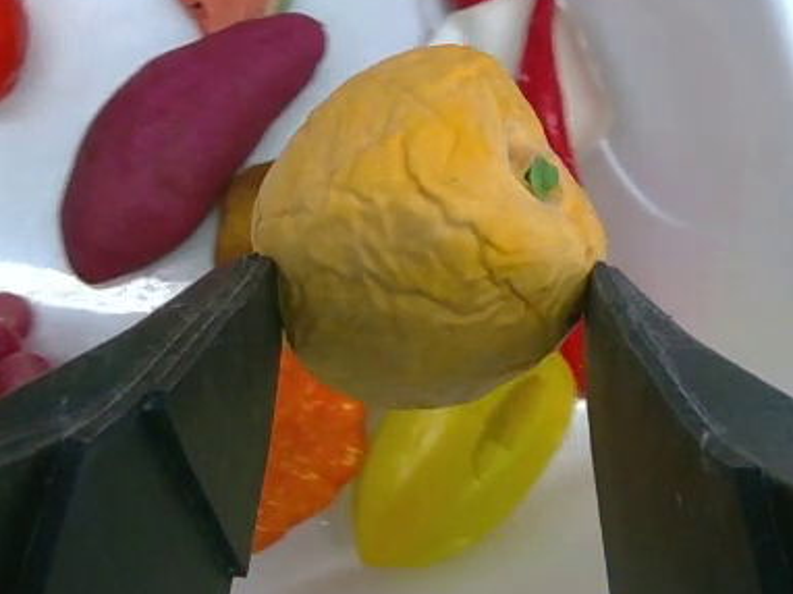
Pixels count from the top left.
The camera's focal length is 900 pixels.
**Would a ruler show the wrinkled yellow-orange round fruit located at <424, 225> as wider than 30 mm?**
Yes

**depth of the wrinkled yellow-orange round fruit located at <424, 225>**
It's about 128 mm away.

